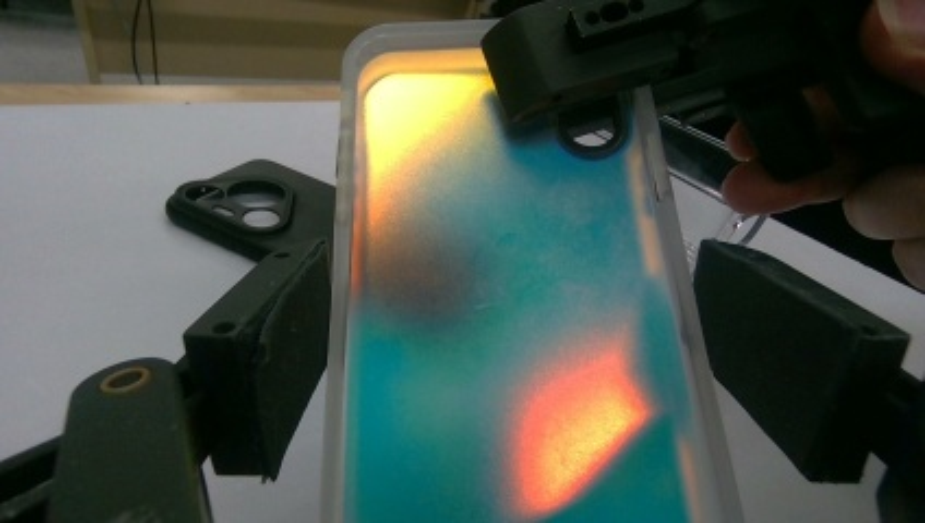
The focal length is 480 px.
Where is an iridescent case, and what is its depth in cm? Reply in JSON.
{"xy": [522, 408], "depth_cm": 7.8}
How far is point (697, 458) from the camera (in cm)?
7.5
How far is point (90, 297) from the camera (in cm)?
19.1
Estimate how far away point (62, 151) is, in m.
0.27
